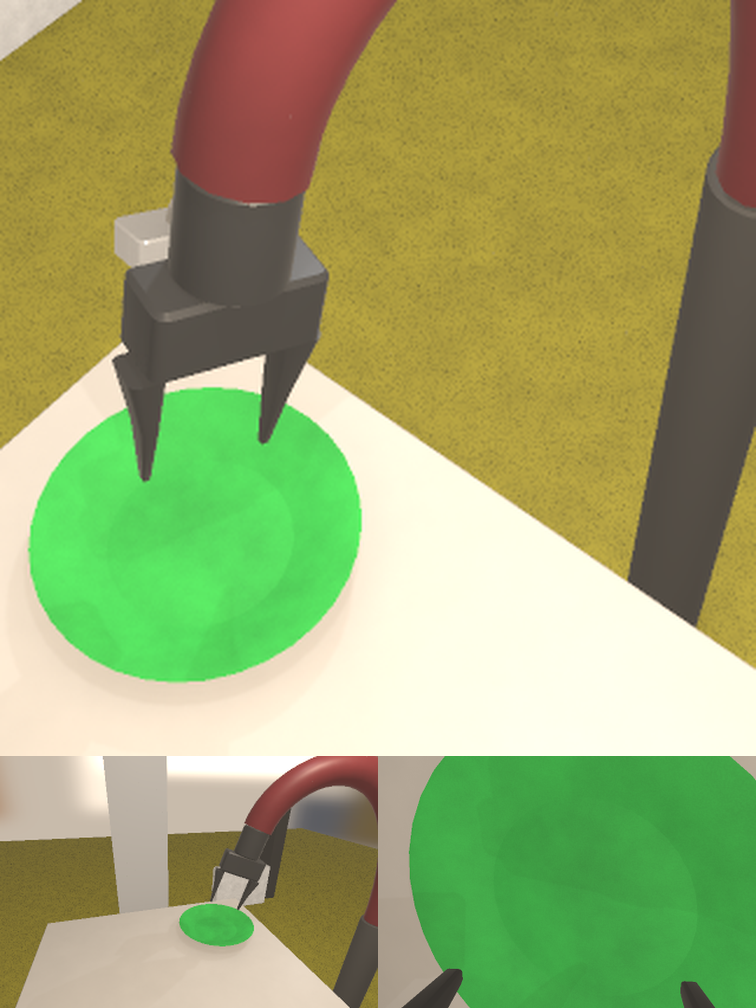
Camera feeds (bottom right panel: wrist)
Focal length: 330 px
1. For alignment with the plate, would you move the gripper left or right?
right
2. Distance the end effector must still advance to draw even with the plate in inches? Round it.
3
